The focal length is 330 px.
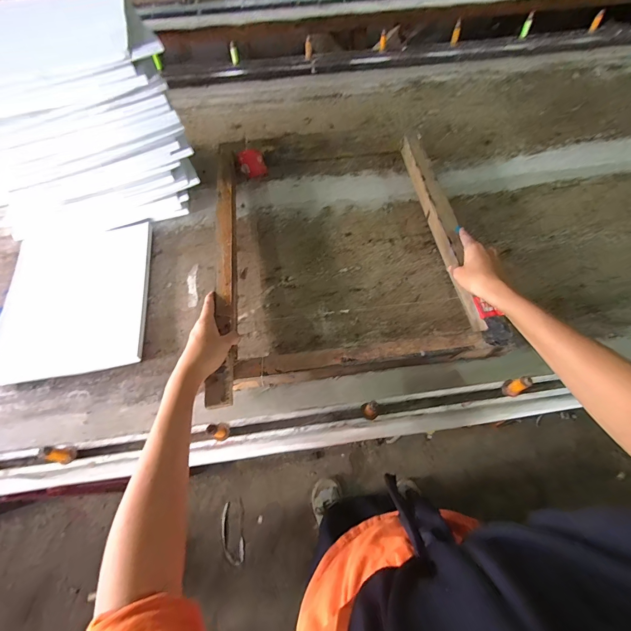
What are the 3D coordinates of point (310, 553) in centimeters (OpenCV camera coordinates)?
(-1.7, 78.2, 108.8)

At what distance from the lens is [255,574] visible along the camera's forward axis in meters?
1.076

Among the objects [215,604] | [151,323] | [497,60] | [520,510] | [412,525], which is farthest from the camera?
[520,510]

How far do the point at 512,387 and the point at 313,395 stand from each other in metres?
0.261

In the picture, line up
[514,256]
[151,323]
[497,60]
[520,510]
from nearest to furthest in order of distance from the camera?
[151,323] → [514,256] → [497,60] → [520,510]

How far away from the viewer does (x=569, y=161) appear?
67.9cm

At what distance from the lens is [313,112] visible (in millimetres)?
780

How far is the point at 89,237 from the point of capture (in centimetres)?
61.0

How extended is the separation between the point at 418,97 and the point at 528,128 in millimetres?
266

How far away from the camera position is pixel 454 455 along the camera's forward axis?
1.225m

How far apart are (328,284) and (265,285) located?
107mm

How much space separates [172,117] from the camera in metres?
0.502

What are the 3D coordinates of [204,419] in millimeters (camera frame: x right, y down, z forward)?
(-151, 142, 450)

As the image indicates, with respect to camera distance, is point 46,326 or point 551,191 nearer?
point 46,326

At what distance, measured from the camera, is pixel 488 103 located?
2.587 ft

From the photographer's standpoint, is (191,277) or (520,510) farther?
(520,510)

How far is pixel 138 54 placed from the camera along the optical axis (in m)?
0.424

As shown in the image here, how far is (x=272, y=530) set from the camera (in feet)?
3.718

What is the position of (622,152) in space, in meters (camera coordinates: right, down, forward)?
(0.643, -0.340, 0.694)

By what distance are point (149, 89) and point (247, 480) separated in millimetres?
1182

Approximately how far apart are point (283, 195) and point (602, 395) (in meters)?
0.570

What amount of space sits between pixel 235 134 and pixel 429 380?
678 millimetres

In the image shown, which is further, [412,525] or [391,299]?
[391,299]
